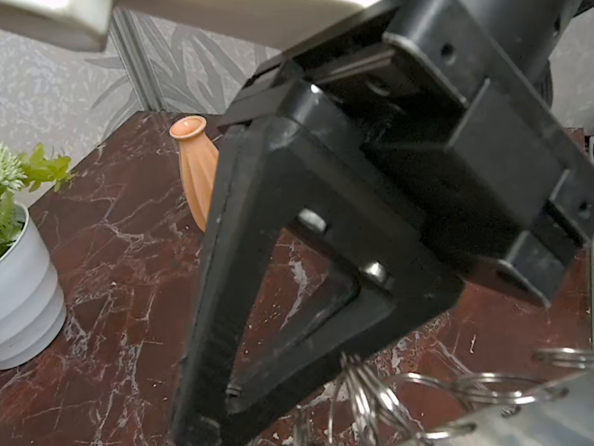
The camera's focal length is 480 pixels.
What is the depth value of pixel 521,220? Around 0.094 meters
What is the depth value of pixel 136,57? Around 0.836 meters
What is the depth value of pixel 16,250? Around 0.429 meters
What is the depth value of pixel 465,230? Around 0.109 meters
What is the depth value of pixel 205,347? Around 0.117 meters
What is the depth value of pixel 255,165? Around 0.105 meters
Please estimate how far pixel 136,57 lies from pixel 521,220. Around 0.857 meters
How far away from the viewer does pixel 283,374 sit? Around 0.126 meters
